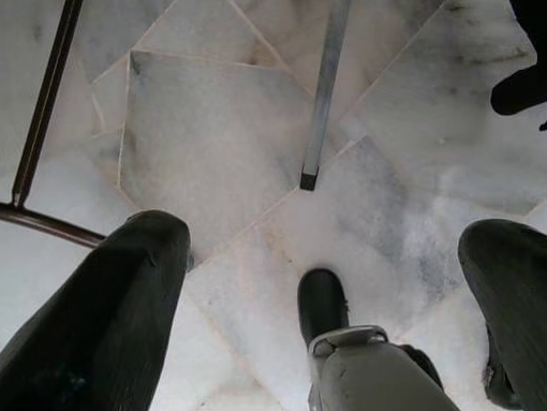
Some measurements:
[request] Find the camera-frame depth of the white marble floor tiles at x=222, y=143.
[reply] 25.6 in
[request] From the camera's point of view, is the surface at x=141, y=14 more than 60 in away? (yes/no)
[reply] No
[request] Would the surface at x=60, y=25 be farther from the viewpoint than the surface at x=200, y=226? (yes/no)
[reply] No
